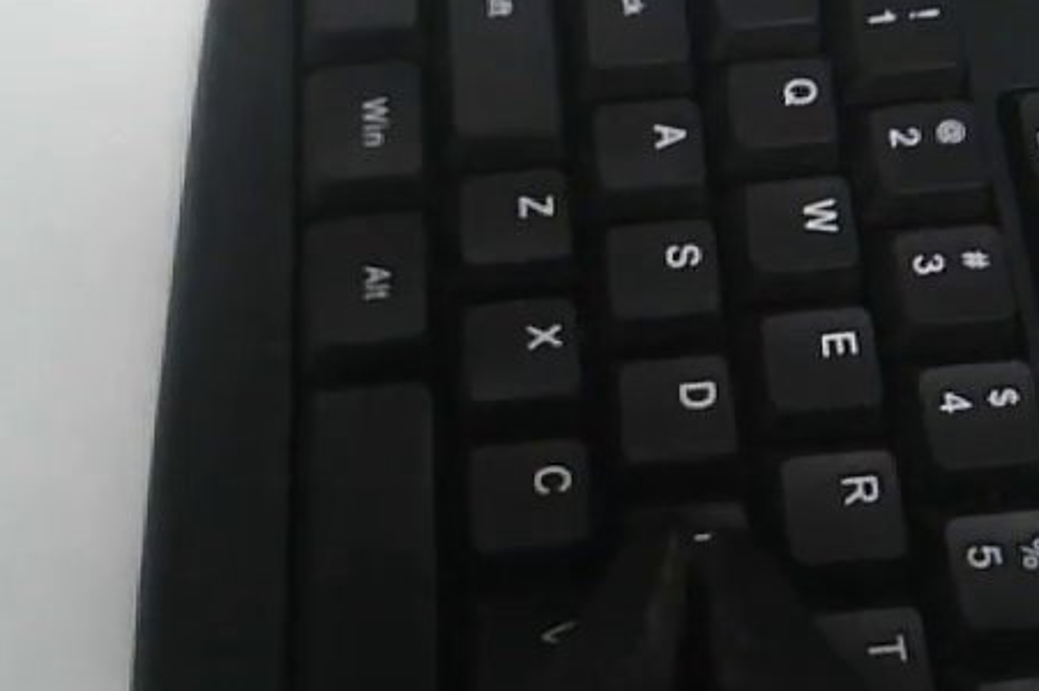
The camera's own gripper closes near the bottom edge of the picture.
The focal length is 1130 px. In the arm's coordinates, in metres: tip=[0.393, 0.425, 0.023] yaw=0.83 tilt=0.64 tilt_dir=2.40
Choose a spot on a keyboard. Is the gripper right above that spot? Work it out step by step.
Keyboard: pixel (775, 206)
Spot straight below the gripper: (688, 675)
Error right in the image ≈ 0.011 m
Error up in the image ≈ 0.062 m
Image right, in the arm's axes = (cos(yaw), sin(yaw)) = (cos(0.83), sin(0.83)) = (0.675, 0.738)
Image up, in the arm's axes = (-sin(yaw), cos(yaw)) = (-0.738, 0.675)
Move = error right * image right + error up * image up = 0.011 * (0.675, 0.738) + 0.062 * (-0.738, 0.675) = (-0.038, 0.050) m
Target = tip + move = (0.393, 0.425) + (-0.038, 0.050) = (0.355, 0.475) m
Distance to move = sqrt((-0.038)^2 + 0.050^2) = 0.063 m
Lined up (within 0.02 m)? 0.063 >= 0.02, so no
